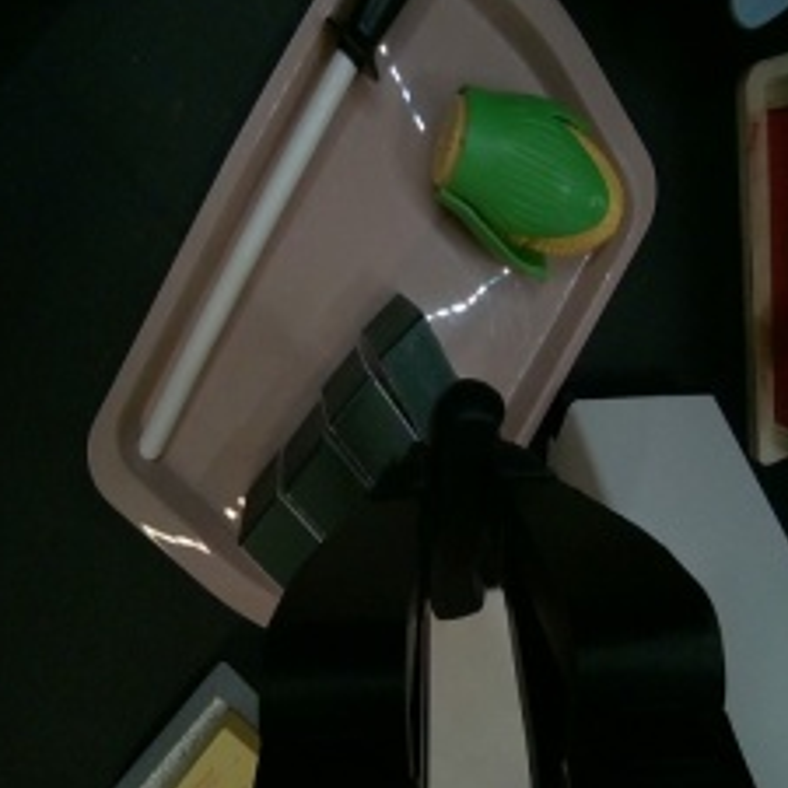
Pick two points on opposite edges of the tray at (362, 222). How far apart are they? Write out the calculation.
Actual span ≈ 16.5 cm
Opposite edges: (211, 190), (556, 384)
Span in the image = √((556 - 211)² + (384 - 190)²) = 396 px
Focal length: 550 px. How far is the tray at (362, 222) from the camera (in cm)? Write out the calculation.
Depth = focal length × actual span / span in the image = 550 × 16.5 / 396 = 22.9 cm
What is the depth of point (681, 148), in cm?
27.4
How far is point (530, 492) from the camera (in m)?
0.107
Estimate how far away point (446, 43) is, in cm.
23.8
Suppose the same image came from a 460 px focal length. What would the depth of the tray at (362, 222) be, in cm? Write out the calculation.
Depth = focal length × actual span / span in the image = 460 × 16.5 / 396 = 19.2 cm
